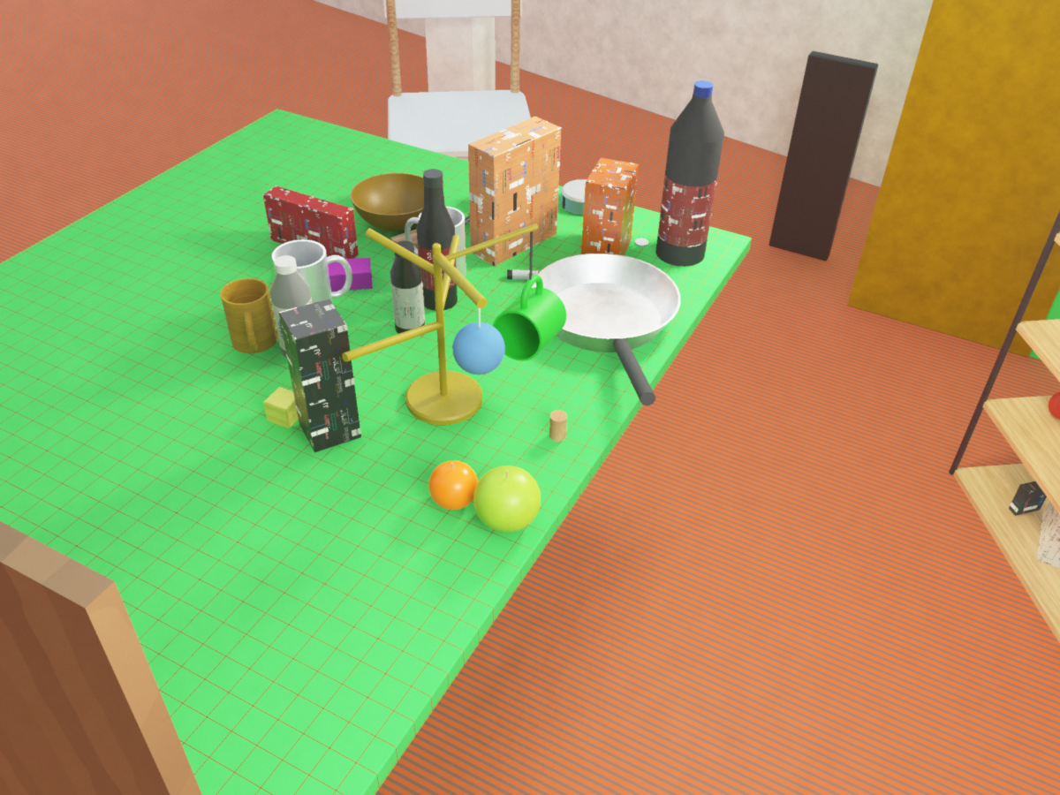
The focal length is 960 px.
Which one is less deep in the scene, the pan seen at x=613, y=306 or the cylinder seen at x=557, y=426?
The cylinder
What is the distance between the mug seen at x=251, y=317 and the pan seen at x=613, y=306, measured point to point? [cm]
57 centimeters
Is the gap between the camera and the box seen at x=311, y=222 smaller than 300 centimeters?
Yes
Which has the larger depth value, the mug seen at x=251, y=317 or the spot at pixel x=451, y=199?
The spot at pixel x=451, y=199
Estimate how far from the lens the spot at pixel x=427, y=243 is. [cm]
149 centimeters
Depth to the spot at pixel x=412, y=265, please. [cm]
145 centimeters
